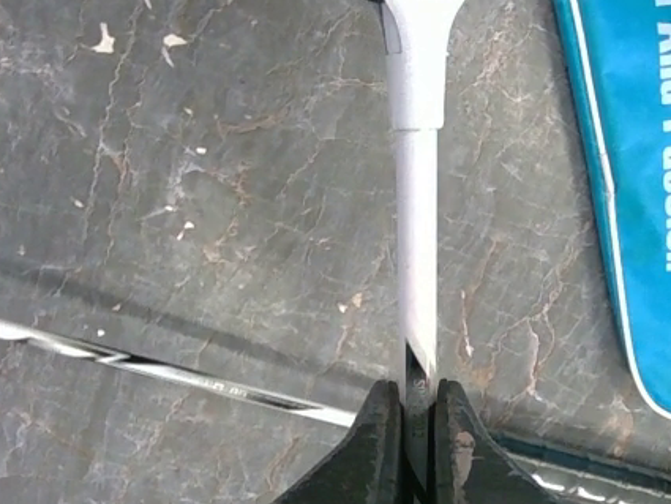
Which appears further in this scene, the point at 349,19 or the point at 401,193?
the point at 349,19

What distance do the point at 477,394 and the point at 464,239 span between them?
7.9cm

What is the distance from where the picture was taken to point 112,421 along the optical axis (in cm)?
31.7

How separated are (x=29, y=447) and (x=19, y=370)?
37mm

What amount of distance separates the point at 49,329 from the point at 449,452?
0.25 meters

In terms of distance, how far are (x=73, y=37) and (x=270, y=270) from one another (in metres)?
0.12

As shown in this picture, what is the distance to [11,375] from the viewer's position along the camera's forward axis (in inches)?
12.15

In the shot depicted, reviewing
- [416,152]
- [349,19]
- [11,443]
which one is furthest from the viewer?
[11,443]

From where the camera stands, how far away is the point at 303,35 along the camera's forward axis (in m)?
0.28

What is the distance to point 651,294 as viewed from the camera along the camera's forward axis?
29.7cm

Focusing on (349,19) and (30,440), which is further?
(30,440)

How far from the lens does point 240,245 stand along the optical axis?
0.990 feet

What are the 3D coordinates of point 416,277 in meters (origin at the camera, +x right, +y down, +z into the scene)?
(0.014, 0.004, 0.116)

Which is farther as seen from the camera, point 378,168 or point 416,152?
point 378,168

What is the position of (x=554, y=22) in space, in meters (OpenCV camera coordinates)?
(0.094, -0.097, 0.288)

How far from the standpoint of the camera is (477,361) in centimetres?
32.3

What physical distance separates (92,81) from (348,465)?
0.23 metres

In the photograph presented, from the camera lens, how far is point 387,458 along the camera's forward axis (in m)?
0.10

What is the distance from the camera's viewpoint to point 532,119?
29.7 centimetres

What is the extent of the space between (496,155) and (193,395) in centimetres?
17.4

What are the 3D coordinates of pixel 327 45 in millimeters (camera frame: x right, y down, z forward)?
(-2, -83, 285)

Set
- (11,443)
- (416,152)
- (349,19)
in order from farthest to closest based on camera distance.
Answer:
(11,443) > (349,19) > (416,152)

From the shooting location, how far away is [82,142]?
0.29 meters
